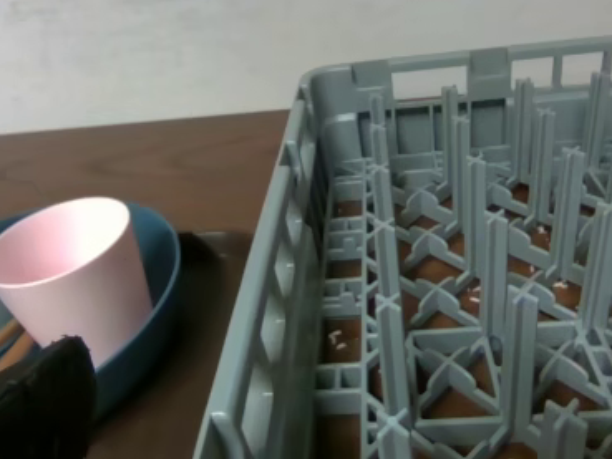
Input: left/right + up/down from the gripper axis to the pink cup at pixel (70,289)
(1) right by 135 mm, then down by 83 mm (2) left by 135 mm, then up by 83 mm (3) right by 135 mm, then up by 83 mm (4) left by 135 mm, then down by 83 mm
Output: (4) left by 135 mm, then down by 83 mm
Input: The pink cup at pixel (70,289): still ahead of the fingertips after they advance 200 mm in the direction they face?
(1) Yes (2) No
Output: (2) No
